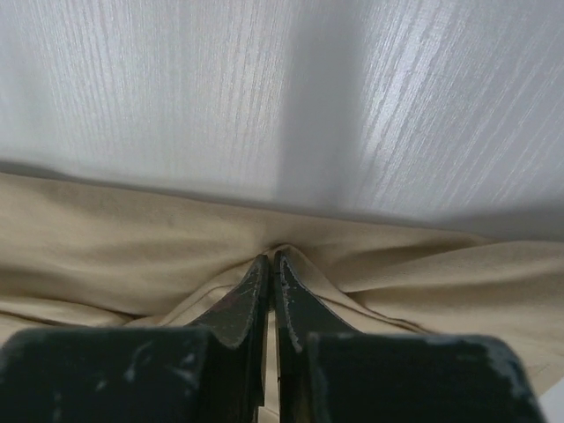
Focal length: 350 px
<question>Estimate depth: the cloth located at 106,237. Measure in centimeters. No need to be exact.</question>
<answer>The depth is 16 cm.</answer>
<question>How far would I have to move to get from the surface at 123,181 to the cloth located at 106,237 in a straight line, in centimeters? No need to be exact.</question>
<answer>That's roughly 3 cm.</answer>
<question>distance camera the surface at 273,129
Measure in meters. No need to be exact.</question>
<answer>0.12 m from the camera.</answer>
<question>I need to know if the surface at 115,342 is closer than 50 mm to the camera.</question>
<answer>yes</answer>
